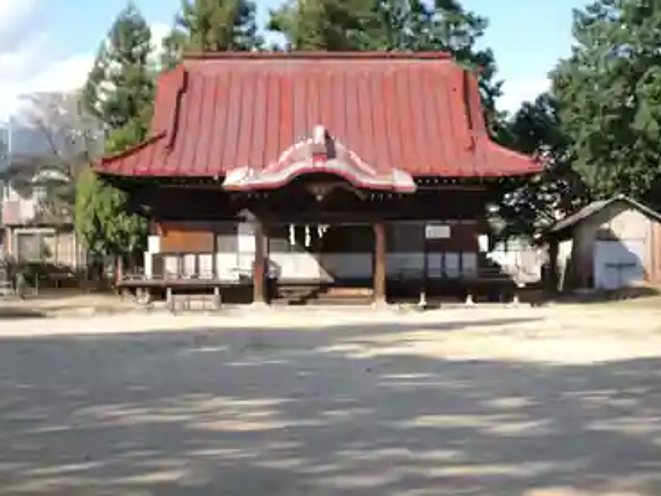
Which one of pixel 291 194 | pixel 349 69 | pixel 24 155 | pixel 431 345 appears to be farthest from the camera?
pixel 24 155

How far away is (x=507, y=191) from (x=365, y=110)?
196 inches

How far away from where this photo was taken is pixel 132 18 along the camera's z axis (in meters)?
46.6

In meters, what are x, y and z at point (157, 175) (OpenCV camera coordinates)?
(-4.54, -1.91, 29.65)

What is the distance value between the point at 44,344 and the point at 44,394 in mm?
6571

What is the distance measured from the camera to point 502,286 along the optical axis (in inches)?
1251

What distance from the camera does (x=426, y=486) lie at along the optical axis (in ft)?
22.4

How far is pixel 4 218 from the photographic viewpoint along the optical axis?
2154 inches

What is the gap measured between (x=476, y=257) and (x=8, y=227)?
29585 millimetres

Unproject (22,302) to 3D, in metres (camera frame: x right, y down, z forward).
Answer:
(-9.10, 1.64, 33.58)

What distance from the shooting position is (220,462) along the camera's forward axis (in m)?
7.63

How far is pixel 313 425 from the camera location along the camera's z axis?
30.3ft

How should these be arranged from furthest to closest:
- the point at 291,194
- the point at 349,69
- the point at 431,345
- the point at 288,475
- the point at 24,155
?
the point at 24,155 > the point at 349,69 > the point at 291,194 > the point at 431,345 > the point at 288,475

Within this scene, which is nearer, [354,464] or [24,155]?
[354,464]

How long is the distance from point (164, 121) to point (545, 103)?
16.0 meters

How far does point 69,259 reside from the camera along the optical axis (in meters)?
51.9

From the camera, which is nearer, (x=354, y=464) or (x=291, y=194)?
(x=354, y=464)

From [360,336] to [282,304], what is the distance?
10.2m

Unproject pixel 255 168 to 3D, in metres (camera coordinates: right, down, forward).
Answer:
(-2.02, -2.18, 30.49)

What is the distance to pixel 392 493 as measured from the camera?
666cm

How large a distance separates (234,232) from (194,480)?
24.2 metres

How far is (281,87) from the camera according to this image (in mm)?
34140

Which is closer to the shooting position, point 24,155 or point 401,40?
point 401,40
